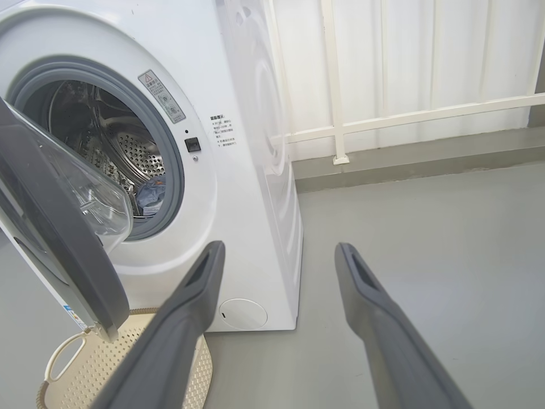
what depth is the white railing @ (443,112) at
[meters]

1.071 m

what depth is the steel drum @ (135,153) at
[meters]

0.776 m

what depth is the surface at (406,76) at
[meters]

1.046 m

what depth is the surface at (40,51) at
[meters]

0.389 m

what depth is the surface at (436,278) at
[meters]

0.668 m

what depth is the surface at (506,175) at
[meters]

1.004 m

